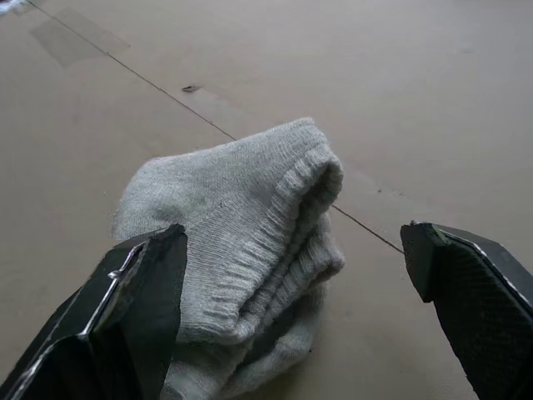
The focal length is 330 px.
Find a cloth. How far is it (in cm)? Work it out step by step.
Location: (251, 197)
Edges: (212, 148), (274, 375)
Size in the image = sqrt((274 - 212)^2 + (375 - 148)^2) = 235 px
Physical size ≈ 8.4 cm
Distance from the camera = focal length * physical size / size in the image = 330 * 8.4 / 235 = 11.8 cm
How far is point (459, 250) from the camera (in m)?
0.073
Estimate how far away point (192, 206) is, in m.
0.115
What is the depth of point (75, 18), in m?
0.412
